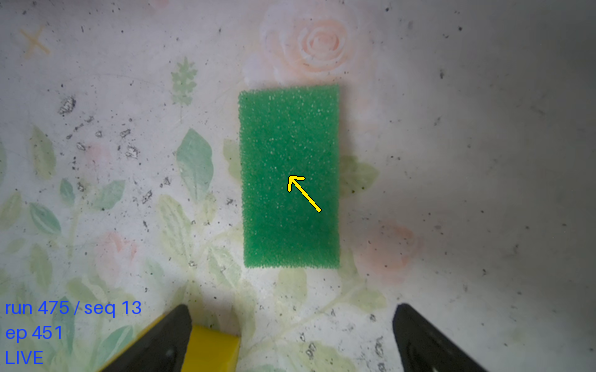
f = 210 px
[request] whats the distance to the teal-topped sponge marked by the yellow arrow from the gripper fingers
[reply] 7.9 cm
